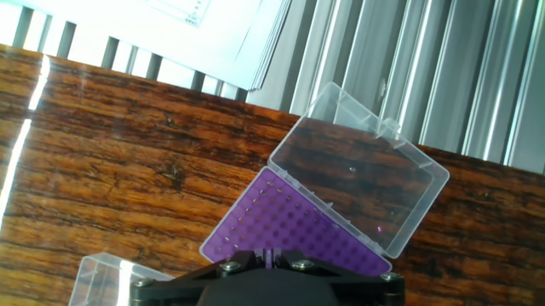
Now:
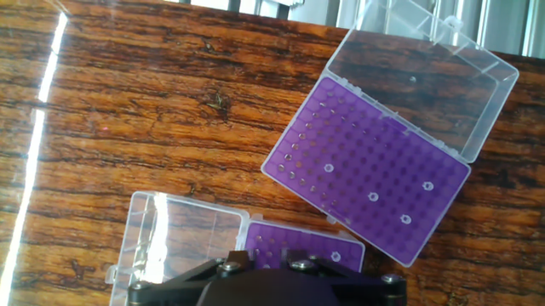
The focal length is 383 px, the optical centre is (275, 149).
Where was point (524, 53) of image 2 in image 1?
[463, 151]
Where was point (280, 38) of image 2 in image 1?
[237, 118]
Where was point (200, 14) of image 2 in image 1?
[164, 91]
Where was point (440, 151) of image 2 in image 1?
[365, 247]
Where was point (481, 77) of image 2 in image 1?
[418, 171]
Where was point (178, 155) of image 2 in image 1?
[130, 220]
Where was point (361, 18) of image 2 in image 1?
[312, 106]
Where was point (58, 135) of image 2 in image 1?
[21, 192]
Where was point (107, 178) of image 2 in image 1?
[63, 237]
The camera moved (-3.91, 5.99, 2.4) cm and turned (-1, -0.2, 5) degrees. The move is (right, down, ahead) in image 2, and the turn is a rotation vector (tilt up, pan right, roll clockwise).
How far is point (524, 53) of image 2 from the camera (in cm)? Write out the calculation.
Match in image 1: (463, 151)
Lens distortion: small
Corrected for the turn = (463, 151) rotated by (1, 0.2, -5) degrees = (464, 128)
Parallax in y = 128 − 53 = 75 px
Pixels from centre = 128 − 149 = -21 px
Depth = (focal length × move down − pixels from centre × move ahead) / parallax = (383 × 5.99 − (-21) × 2.4) / 75 = (2294.17 − (-50.4)) / 75 = 2344.57 / 75 = 31.3 cm
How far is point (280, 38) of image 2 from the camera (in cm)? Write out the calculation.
Match in image 1: (237, 118)
Lens distortion: small
Corrected for the turn = (237, 118) rotated by (1, 0.2, -5) degrees = (235, 115)
Parallax in y = 115 − 38 = 77 px
Pixels from centre = 115 − 149 = -34 px
Depth = (focal length × move down − pixels from centre × move ahead) / parallax = (383 × 5.99 − (-34) × 2.4) / 77 = (2294.17 − (-81.6)) / 77 = 2375.77 / 77 = 30.9 cm
